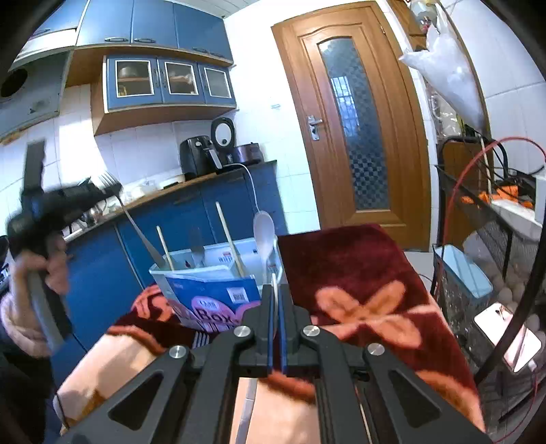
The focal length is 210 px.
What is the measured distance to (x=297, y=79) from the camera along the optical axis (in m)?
1.160

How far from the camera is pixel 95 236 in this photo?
54.8cm

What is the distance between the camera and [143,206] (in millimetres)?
725

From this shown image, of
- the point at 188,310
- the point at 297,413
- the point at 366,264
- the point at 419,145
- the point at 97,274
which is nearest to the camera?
the point at 297,413

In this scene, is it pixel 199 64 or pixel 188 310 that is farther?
pixel 199 64

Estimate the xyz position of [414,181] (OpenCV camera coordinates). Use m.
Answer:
(0.925, -0.367, 1.120)

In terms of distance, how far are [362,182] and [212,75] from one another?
54.58 inches

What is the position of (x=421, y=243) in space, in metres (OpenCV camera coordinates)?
(1.074, 0.046, 1.243)

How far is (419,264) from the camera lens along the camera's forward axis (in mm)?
1176

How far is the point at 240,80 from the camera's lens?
1.359m

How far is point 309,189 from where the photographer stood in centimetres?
153.6

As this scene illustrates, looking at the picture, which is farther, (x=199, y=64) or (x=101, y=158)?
(x=199, y=64)

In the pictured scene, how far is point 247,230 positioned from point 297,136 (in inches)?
30.23

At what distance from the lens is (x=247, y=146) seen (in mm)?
1386

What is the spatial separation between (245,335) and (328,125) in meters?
1.455

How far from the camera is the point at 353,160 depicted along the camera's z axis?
1.274 metres

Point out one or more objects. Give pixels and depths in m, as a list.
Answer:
- red flowered blanket (358,273): 0.329 m
- utensil box (218,273): 0.230 m
- white plastic spoon (263,235): 0.263 m

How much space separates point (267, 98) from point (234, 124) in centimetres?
37.5
